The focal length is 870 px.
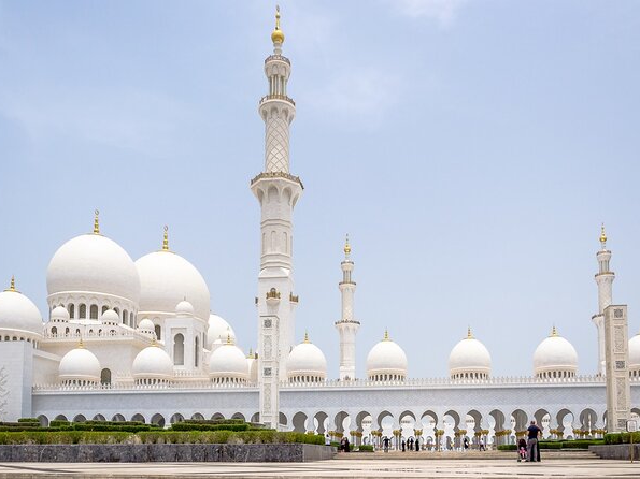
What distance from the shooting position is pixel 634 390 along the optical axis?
37.7 meters

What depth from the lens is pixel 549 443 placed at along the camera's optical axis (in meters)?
30.4

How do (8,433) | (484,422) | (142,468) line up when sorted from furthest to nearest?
(484,422), (8,433), (142,468)

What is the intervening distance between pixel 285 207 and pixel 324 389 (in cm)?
903

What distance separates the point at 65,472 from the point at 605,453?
15.5 m

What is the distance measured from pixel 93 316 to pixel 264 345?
1449cm

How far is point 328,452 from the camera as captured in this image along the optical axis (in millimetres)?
24581

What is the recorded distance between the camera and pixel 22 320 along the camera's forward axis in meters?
43.7

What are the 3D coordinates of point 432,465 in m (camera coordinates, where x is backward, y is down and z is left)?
(-16.71, 4.35, -2.17)

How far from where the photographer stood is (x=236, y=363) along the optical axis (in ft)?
139

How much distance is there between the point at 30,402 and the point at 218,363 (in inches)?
365

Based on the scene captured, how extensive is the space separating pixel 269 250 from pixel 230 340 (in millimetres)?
6160

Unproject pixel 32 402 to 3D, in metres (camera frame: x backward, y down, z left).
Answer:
(-42.09, 7.92, 13.96)

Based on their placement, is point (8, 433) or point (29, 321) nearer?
point (8, 433)

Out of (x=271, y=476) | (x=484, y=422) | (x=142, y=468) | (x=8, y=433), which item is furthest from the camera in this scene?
(x=484, y=422)

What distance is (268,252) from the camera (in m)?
42.0

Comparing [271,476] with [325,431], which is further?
[325,431]

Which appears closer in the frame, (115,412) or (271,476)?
(271,476)

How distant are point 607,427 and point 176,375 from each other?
854 inches

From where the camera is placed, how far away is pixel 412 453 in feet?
98.8

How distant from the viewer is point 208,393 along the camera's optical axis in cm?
4080

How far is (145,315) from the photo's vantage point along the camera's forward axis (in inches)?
1969

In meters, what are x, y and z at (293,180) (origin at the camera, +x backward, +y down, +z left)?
(-42.52, -2.87, 1.32)
